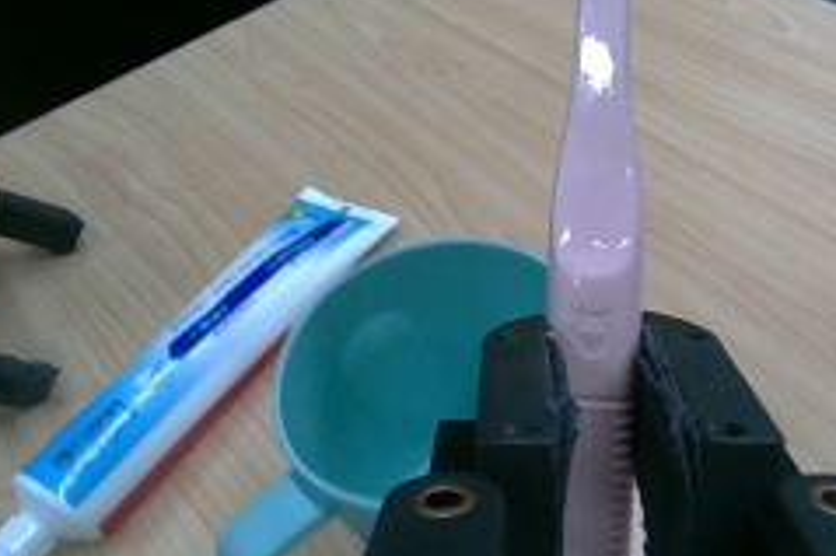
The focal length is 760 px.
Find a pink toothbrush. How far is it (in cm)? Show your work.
Position in the image: (596, 187)
Endpoints: (552, 335), (636, 336)
Size in pixels = sqrt((636 - 552)^2 + (336 - 335)^2) = 84 px
Physical size: about 1.1 cm
Depth = focal length * physical size / size in pixels = 760 * 1.1 / 84 = 10.0 cm
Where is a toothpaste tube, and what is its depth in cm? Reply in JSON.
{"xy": [89, 477], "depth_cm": 27.2}
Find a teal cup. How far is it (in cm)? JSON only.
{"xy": [383, 354], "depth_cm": 24.2}
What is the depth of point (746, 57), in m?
0.43
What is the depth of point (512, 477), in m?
0.07
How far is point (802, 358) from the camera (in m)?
0.31
